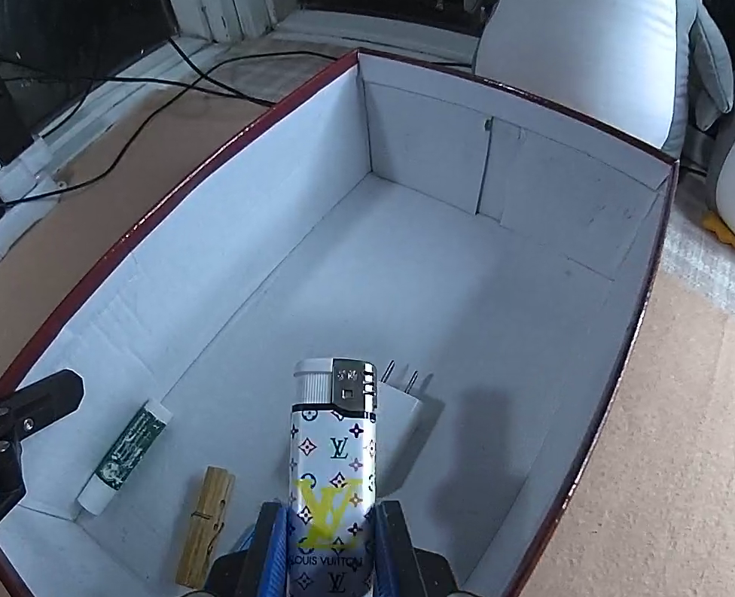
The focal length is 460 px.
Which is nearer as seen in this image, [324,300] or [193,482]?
[193,482]

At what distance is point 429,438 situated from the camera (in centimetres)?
22.0

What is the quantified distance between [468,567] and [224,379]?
16.0 centimetres

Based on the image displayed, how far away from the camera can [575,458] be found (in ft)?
0.368

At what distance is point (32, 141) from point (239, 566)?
0.444m

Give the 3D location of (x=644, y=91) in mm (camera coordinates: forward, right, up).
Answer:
(261, 191, 155)

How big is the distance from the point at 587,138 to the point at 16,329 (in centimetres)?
39.8

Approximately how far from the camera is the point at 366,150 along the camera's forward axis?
31.3 centimetres

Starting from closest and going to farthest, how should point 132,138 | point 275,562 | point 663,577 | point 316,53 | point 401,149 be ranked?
1. point 275,562
2. point 663,577
3. point 401,149
4. point 132,138
5. point 316,53

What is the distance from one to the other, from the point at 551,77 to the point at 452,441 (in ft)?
0.844

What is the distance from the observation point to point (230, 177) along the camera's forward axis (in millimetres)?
215

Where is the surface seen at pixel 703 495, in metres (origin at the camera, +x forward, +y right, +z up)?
(0.191, 0.190, -0.095)

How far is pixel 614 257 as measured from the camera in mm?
258

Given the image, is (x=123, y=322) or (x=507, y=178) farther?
(x=507, y=178)

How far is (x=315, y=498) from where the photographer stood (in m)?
0.108

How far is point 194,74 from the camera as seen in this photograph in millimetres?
480

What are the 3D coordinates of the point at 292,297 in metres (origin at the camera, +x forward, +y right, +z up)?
(0.273, -0.044, 0.001)

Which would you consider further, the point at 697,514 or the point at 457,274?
the point at 457,274

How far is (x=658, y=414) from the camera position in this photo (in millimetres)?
221

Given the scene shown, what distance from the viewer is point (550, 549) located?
0.606 feet

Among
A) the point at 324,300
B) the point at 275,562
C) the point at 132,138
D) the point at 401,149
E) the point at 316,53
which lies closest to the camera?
the point at 275,562

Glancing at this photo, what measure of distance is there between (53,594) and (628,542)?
25.5 centimetres

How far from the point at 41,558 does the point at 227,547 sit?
9.0 centimetres
